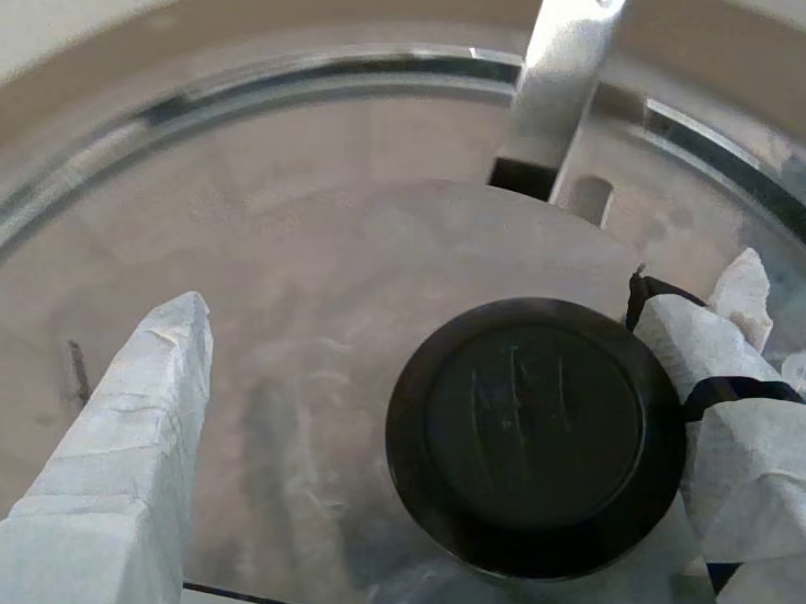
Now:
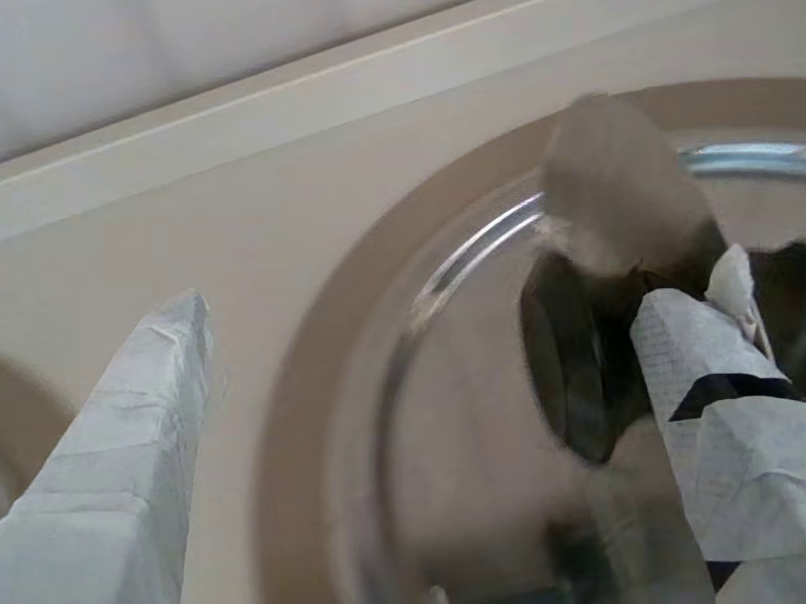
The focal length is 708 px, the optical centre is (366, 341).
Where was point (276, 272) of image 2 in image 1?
out of view
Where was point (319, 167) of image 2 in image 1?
out of view
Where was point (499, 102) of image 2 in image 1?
[67, 30]
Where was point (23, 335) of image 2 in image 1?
out of view
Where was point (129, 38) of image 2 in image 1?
out of view
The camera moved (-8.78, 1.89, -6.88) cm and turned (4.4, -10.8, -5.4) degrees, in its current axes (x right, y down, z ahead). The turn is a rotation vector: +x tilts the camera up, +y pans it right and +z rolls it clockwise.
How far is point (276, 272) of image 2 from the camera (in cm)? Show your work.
Match in image 1: out of view, so can't triangulate
Depth by eye ≈ 26.2 cm
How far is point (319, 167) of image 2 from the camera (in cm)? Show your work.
Match in image 1: out of view, so can't triangulate
Depth by eye ≈ 28.5 cm
